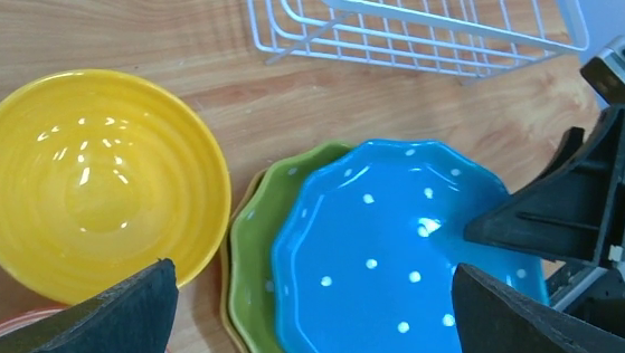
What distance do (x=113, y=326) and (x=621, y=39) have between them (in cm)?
35.8

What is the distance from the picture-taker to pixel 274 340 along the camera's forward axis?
0.29 m

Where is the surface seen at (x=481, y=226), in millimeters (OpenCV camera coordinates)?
(110, 33, 310)

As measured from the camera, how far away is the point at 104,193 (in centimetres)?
27.1

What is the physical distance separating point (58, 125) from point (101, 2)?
4.41 inches

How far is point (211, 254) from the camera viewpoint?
26.4 cm

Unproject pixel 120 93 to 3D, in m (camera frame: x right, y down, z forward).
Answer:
(-0.105, -0.045, 0.269)

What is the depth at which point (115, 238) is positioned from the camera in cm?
26.5

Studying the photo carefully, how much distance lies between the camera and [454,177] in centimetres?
33.8

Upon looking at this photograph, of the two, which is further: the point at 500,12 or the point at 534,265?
the point at 500,12

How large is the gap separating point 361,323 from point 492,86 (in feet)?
1.17

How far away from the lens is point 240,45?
0.38 meters

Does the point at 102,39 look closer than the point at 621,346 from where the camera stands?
No

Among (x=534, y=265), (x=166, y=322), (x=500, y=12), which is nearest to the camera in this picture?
(x=166, y=322)

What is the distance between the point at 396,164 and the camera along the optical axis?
0.34m

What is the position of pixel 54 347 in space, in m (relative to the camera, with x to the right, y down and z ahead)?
(-0.043, 0.029, 0.079)

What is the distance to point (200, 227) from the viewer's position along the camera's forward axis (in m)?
0.27

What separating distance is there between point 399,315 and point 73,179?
0.21 m

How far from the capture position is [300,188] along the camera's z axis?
1.055 ft

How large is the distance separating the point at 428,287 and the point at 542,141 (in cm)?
34.2

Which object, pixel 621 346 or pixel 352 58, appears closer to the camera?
pixel 621 346

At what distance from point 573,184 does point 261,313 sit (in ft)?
0.69

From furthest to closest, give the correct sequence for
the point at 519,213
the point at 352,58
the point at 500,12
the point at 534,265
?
the point at 500,12
the point at 352,58
the point at 534,265
the point at 519,213
